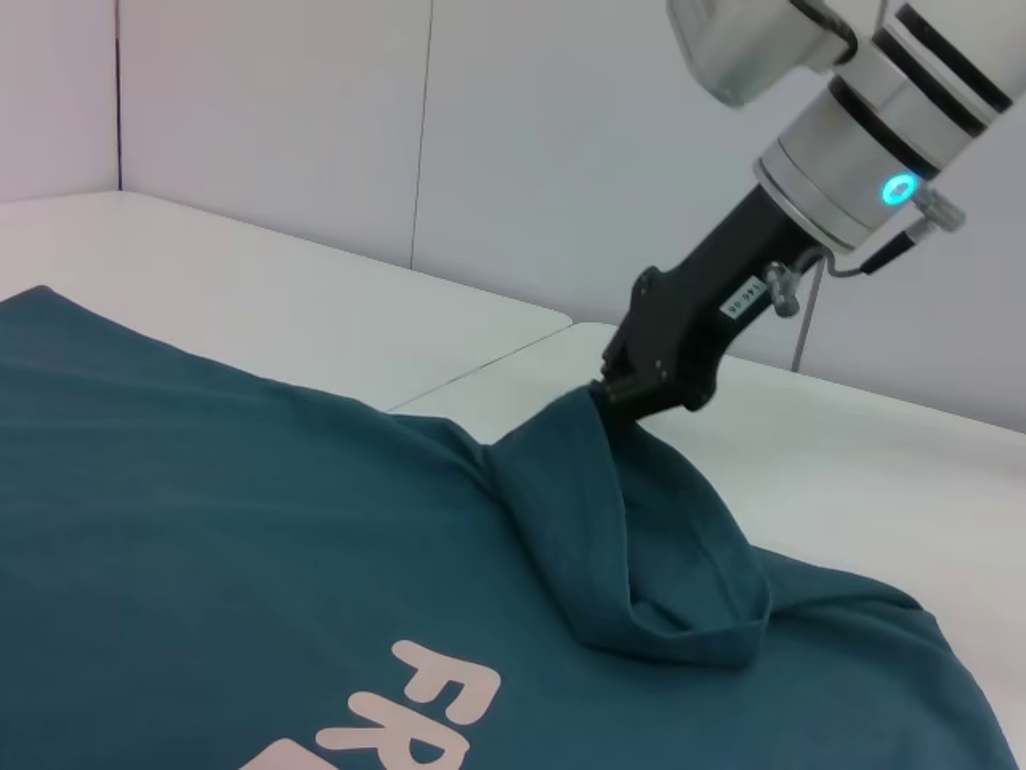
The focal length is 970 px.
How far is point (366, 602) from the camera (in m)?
0.424
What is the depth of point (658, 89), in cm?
81.1
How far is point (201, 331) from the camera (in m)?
0.727
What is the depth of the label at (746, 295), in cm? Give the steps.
Real size ≈ 2.3 cm
Edges: (727, 315), (761, 281)
Size in the image = sqrt((761 - 727)^2 + (315 - 281)^2) = 48 px
Depth = focal length * real size / size in the image = 970 * 2.3 / 48 = 46.5 cm
